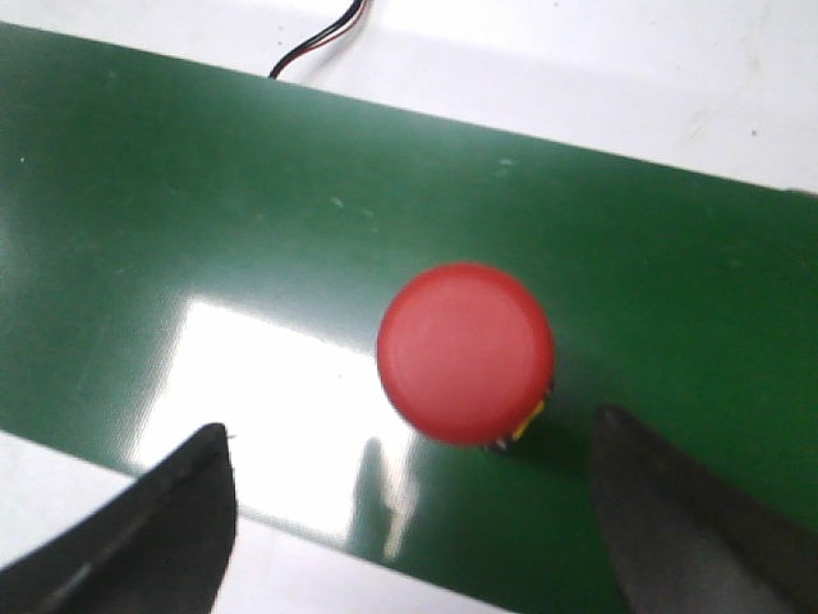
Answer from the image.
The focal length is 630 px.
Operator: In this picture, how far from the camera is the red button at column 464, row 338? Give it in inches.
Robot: 4.3
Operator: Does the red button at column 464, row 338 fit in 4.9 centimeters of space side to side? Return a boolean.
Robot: true
